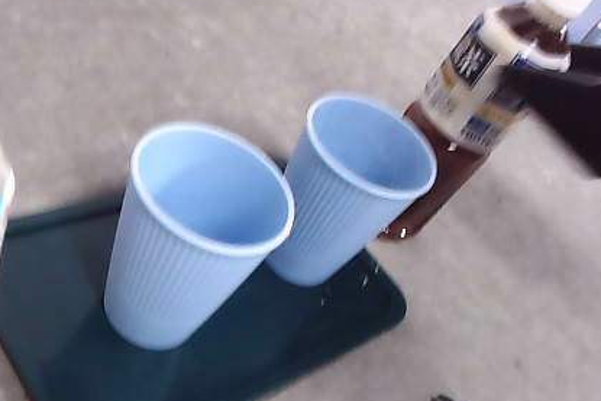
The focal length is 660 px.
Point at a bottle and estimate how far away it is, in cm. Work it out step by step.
Location: (464, 109)
Opposite edges: (439, 67), (507, 126)
Span in the image = sqrt((507 - 439)**2 + (126 - 67)**2) = 90 px
Actual span ~ 5.7 cm
Depth = focal length * actual span / span in the image = 660 * 5.7 / 90 = 41.8 cm
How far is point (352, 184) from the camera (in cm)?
36.0
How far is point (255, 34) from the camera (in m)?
0.632
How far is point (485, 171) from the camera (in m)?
0.630
